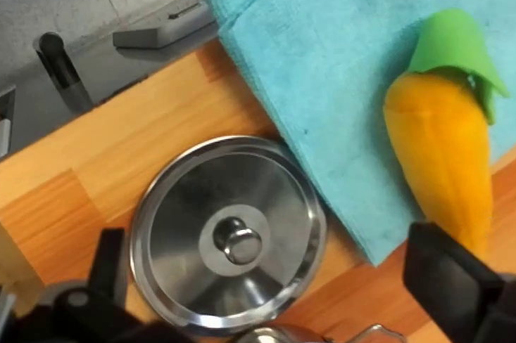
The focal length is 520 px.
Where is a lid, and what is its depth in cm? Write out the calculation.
Position in the image: (229, 217)
Edge pixels: (142, 294), (308, 181)
Span in pixels = √((308 − 142)² + (294 − 181)²) = 201 px
Physical span ≈ 9.3 cm
Depth = focal length × physical span / span in pixels = 520 × 9.3 / 201 = 24.1 cm
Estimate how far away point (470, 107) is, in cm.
19.7
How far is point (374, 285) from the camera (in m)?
0.273
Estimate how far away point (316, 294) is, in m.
0.265
